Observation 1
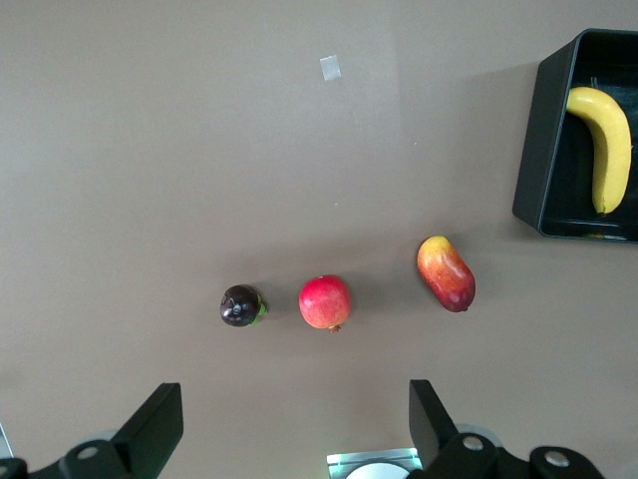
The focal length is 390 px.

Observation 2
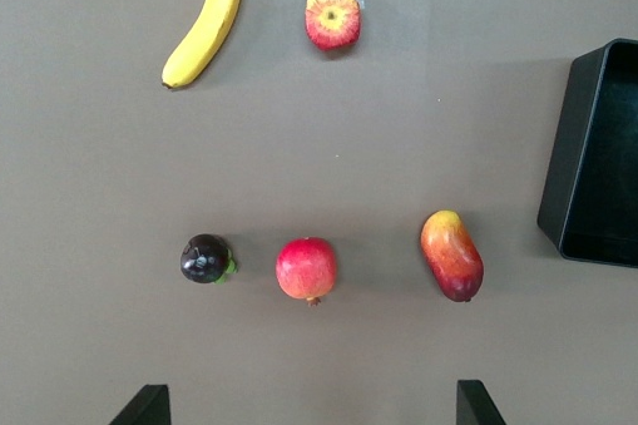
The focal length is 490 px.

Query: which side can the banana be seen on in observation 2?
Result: Left.
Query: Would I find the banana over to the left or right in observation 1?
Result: Right.
